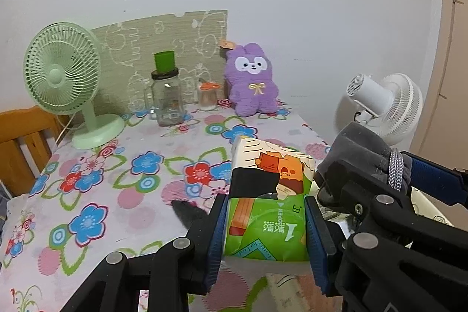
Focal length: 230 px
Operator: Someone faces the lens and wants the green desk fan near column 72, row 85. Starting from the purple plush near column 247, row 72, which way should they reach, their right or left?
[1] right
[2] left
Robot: [1] right
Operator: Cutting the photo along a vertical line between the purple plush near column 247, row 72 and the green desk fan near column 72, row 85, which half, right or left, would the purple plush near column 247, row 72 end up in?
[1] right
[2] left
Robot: [1] right
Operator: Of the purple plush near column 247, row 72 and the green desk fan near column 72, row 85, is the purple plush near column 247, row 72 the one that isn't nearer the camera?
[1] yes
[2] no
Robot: [1] yes
